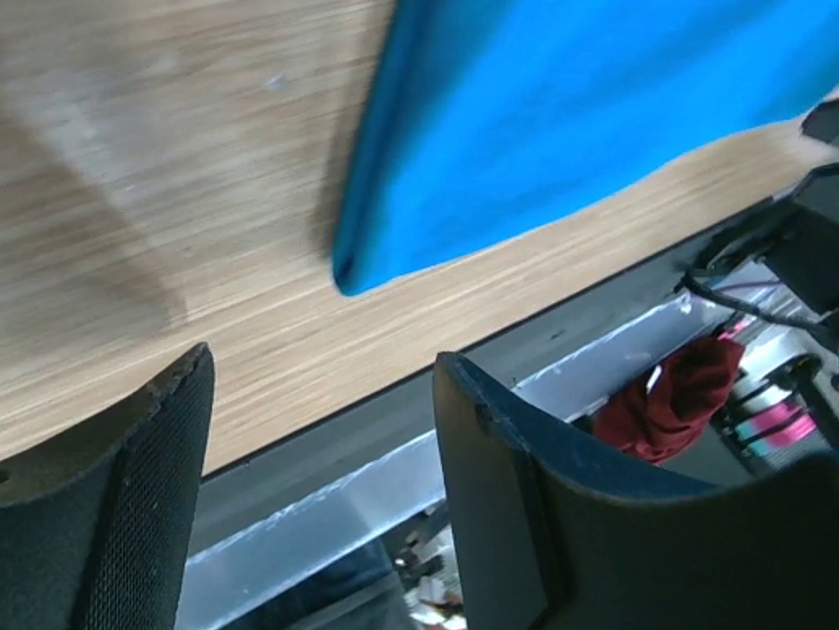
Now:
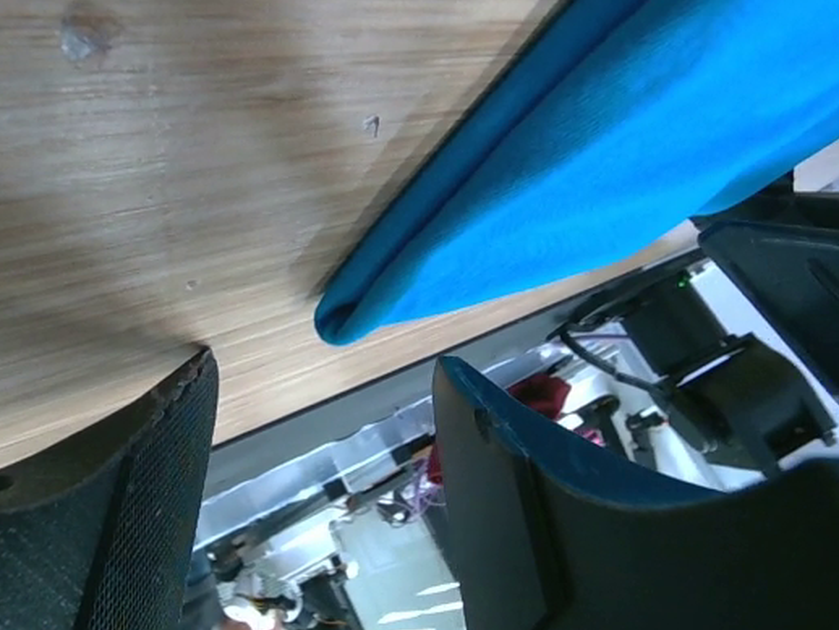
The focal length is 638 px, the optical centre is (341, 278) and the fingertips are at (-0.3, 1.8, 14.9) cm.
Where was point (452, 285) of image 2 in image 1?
[445, 228]
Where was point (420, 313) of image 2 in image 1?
[427, 262]
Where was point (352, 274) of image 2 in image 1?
[344, 229]
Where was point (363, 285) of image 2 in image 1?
[352, 239]
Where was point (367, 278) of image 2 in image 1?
[353, 231]
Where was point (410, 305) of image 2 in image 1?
[410, 249]
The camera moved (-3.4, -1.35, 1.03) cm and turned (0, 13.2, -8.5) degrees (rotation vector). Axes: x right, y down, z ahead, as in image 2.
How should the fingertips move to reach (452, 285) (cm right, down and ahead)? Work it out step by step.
Same point in image 1: (445, 228)
Lens distortion: small
Corrected for the turn = (445, 228) rotated by (0, -13.2, 8.5) degrees = (304, 233)
Parallax in x = 304 − 452 = -148 px
Pixels from centre = 304 − 341 = -37 px
Depth = (focal length × move right − pixels from centre × move ahead) ÷ parallax = (638 × (-3.4) − (-37) × 1.03) ÷ (-148) = (-2169.2 − (-38.11)) ÷ (-148) = -2131.09 ÷ (-148) = 14.4 cm
Right of the camera = (x − centre x) × depth ÷ focal length = (452 − 341) × 14.4 ÷ 638 = 2.5 cm
Down from the camera = (y − centre y) × depth ÷ focal length = (285 − 278) × 14.4 ÷ 638 = 0.2 cm
From the fingertips = (right, down, depth) − fingertips = (2.5, 0.2, 14.4) − (-0.3, 1.8, 14.9) = (2.8, -1.6, -0.5) cm
Would the fingertips close on that exact spot? maybe
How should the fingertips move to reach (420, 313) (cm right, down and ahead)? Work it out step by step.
Same point in image 1: (427, 262)
Lens distortion: small
Corrected for the turn = (427, 262) rotated by (0, -13.2, 8.5) degrees = (281, 264)
Parallax in x = 281 − 420 = -139 px
Pixels from centre = 281 − 341 = -60 px
Depth = (focal length × move right − pixels from centre × move ahead) ÷ parallax = (638 × (-3.4) − (-60) × 1.03) ÷ (-139) = (-2169.2 − (-61.8)) ÷ (-139) = -2107.4 ÷ (-139) = 15.2 cm
Right of the camera = (x − centre x) × depth ÷ focal length = (420 − 341) × 15.2 ÷ 638 = 1.9 cm
Down from the camera = (y − centre y) × depth ÷ focal length = (313 − 278) × 15.2 ÷ 638 = 0.8 cm
From the fingertips = (right, down, depth) − fingertips = (1.9, 0.8, 15.2) − (-0.3, 1.8, 14.9) = (2.2, -1.0, 0.3) cm
Would the fingertips close on that exact spot? maybe
